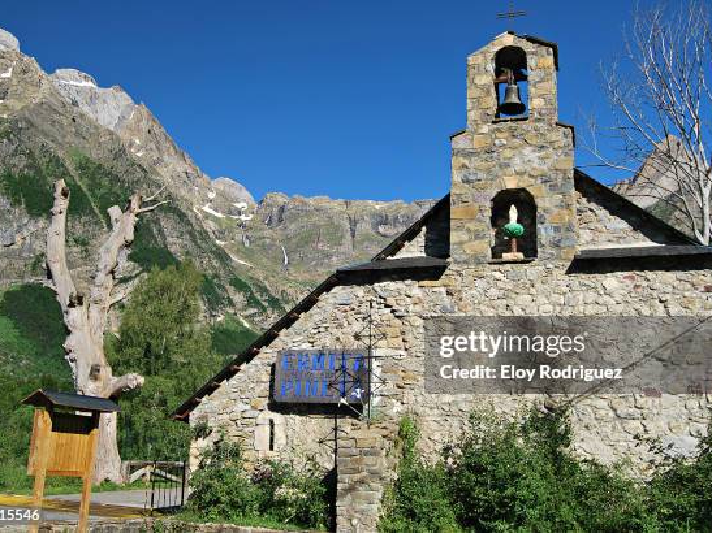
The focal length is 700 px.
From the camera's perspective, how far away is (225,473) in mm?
13402

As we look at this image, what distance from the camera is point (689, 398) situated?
12.3m

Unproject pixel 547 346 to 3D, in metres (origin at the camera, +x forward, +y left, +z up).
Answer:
(13.24, -3.62, -1.52)

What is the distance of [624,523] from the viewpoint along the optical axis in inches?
434

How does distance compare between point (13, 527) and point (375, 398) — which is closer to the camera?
point (13, 527)

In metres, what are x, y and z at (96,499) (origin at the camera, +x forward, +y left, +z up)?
(17.28, 6.42, -5.79)

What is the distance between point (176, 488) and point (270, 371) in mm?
8328

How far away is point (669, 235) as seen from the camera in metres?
13.3

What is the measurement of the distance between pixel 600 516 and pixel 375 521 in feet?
12.1

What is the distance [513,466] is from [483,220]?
4841mm

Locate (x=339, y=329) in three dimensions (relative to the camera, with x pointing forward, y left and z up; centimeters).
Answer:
(1441, 35, -130)

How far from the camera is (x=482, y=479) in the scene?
38.7 ft

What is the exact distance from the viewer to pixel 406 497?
12.2 meters

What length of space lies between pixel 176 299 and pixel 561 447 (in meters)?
29.1

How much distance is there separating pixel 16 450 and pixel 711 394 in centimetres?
2963

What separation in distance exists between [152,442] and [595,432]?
27.1 metres

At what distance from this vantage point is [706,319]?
12.5 metres

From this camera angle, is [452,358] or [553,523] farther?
[452,358]

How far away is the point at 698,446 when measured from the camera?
39.0 ft

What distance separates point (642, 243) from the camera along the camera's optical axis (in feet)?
44.4
